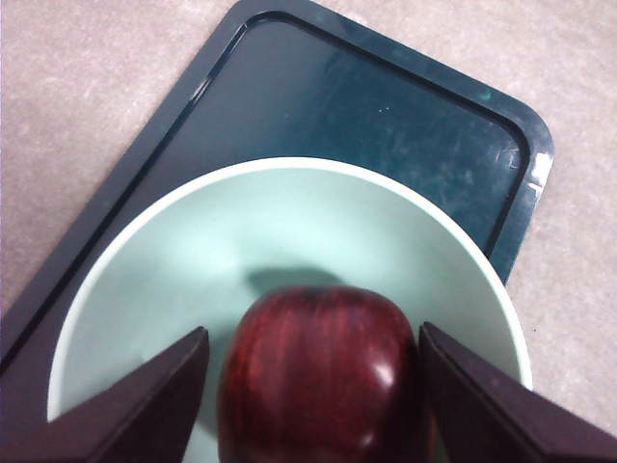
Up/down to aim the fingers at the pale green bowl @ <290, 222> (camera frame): Up
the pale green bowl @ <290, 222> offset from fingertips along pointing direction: 0.045 m
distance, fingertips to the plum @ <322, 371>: 0.022 m
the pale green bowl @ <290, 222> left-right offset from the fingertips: 0.010 m left
